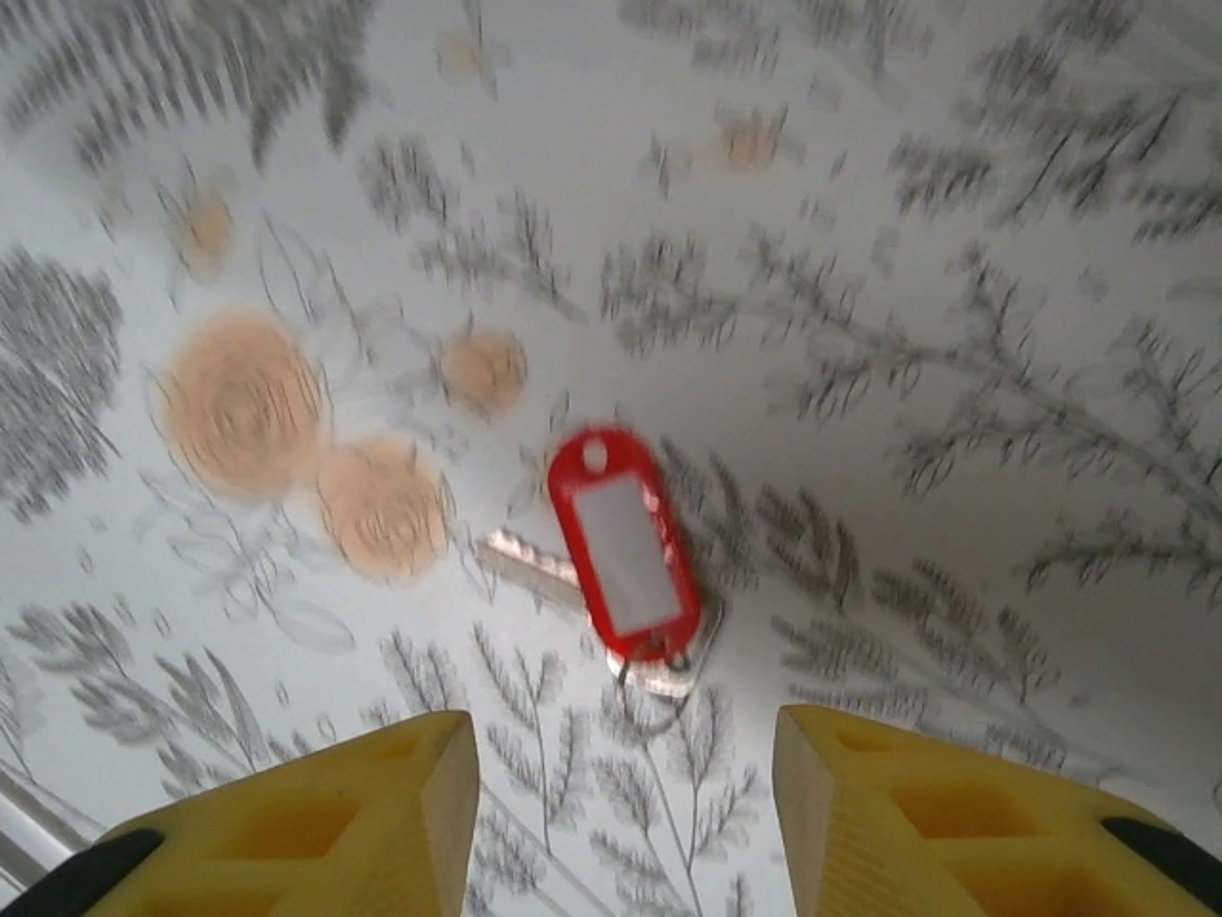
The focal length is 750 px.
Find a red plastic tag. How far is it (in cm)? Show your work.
Location: (604, 478)
Opposite edges: (586, 428), (661, 657)
Apparent span = √((661 − 586)² + (657 − 428)²) = 241 px
Real span ≈ 4.9 cm
Distance from the camera = focal length × real span / apparent span = 750 × 4.9 / 241 = 15.2 cm
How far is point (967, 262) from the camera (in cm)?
13.9
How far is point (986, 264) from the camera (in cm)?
13.9
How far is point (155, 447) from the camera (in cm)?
17.2
